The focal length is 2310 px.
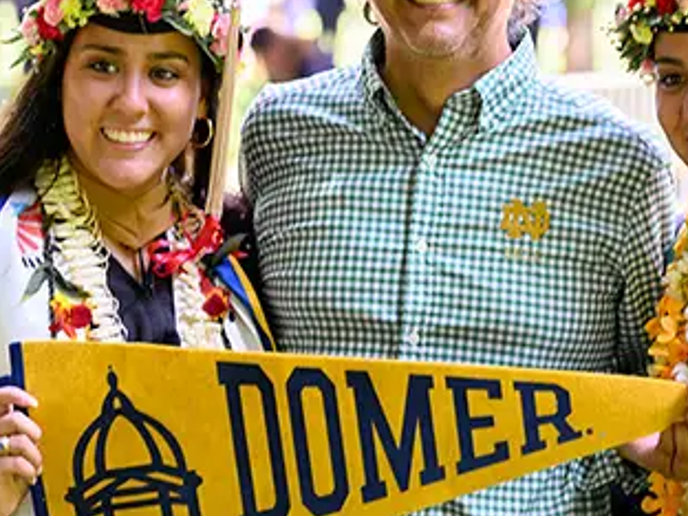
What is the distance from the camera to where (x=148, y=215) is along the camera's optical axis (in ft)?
13.3

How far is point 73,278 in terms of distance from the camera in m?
3.89

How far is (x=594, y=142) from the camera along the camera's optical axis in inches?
163

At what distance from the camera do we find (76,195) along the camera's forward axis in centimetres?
402

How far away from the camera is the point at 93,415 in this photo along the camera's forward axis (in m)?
3.78

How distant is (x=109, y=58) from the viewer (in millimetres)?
3996

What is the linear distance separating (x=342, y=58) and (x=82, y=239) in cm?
2955

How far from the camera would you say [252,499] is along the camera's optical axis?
380 cm

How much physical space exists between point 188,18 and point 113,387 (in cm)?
67

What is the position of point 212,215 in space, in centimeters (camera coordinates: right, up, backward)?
(-24, 8, -416)

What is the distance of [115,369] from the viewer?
377 cm

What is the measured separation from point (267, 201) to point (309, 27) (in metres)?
29.2

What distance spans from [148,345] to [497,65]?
2.90 feet

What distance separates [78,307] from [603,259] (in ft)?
3.10

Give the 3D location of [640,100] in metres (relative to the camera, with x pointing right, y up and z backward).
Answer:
(1.42, 0.76, -11.09)

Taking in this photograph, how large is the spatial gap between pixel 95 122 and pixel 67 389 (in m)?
0.49

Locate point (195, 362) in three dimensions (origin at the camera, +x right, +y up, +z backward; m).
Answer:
(-0.24, -0.17, -3.78)

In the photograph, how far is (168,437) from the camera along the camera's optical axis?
381 cm
